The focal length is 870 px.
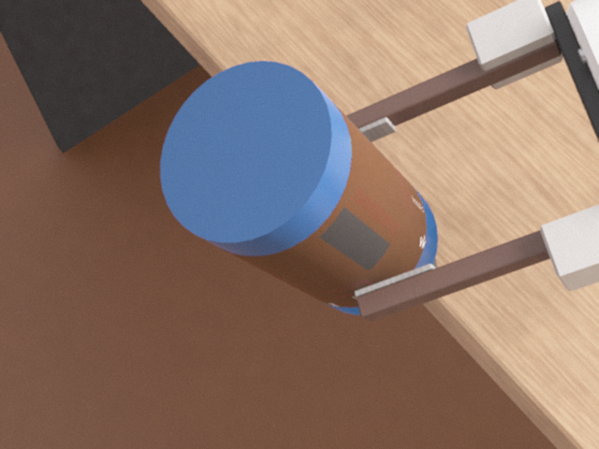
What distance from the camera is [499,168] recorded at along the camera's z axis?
568 mm

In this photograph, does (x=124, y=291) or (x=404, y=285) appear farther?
(x=124, y=291)

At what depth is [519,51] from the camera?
30.4cm

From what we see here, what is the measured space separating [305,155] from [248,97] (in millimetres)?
29

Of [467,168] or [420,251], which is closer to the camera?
[420,251]

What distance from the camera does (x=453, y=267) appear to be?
29.4 centimetres

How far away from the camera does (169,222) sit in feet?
5.149

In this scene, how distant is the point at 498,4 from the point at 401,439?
0.929 metres

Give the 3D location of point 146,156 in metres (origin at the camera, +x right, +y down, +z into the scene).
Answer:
(-0.284, -0.126, 1.627)

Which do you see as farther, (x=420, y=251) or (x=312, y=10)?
(x=312, y=10)

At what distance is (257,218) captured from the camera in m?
0.249

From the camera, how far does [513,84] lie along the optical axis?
1.954 feet

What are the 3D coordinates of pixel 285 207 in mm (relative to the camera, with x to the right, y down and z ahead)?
(-4, -5, 246)

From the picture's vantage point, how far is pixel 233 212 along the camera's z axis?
0.830 ft

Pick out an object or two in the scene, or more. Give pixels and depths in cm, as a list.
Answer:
- bottle [292,185]: 24.7 cm

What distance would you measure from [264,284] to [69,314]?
1.103 feet

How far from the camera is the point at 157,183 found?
63.09 inches

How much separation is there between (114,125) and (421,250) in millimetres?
1405
